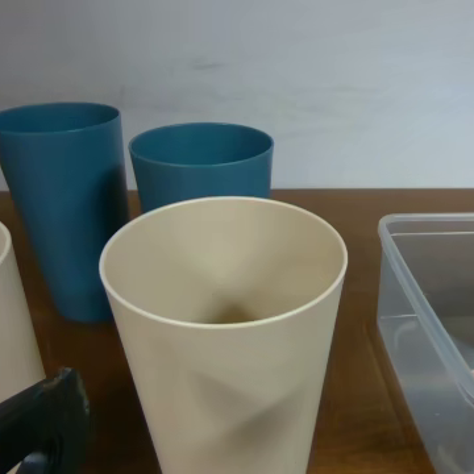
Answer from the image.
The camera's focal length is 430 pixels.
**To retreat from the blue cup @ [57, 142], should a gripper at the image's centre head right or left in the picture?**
right

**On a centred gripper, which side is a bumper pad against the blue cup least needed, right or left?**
right

